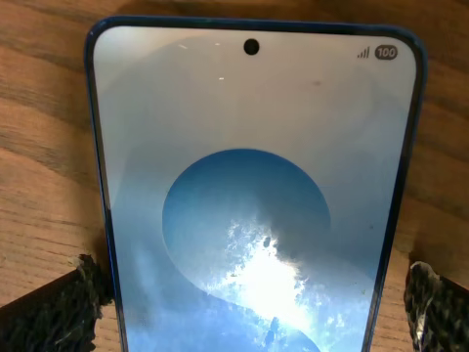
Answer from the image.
- distance camera to the phone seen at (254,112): 7.4 cm
- EE-frame vertical error the phone: Up: 5.3 cm
